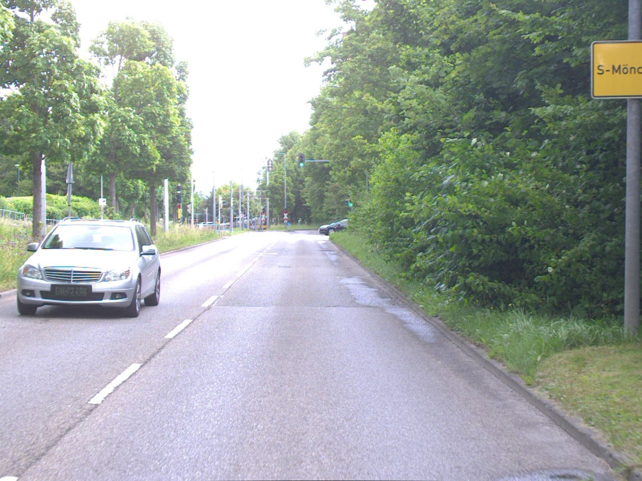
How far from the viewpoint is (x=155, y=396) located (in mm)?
11576

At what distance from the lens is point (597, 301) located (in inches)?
646

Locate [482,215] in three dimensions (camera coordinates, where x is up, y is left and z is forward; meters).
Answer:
(0.31, -1.96, 16.73)

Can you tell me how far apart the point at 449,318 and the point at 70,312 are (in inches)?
230

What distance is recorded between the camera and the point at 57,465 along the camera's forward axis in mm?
8440

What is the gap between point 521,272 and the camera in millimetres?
18054

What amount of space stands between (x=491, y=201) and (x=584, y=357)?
3.90m

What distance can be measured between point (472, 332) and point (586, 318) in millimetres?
1382

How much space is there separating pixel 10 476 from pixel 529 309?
9357 millimetres

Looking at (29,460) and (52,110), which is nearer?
(29,460)

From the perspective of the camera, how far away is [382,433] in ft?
31.4

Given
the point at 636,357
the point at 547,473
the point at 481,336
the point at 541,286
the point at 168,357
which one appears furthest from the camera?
the point at 541,286

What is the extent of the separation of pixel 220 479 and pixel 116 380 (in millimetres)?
4809

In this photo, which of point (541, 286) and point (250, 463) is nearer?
point (250, 463)

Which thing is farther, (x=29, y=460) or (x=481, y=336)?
(x=481, y=336)

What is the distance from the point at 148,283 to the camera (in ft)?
68.0

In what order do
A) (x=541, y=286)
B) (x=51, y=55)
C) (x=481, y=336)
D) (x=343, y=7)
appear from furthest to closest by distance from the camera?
(x=343, y=7) > (x=51, y=55) > (x=541, y=286) > (x=481, y=336)

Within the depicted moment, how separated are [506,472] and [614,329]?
6971 millimetres

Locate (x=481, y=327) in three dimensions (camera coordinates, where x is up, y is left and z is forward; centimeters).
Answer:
(-103, -191, 1640)

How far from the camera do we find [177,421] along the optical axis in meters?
10.2

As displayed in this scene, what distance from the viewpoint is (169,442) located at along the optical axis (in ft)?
30.4

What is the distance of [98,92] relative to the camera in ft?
116

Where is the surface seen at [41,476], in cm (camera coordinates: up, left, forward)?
(-136, 163, 799)
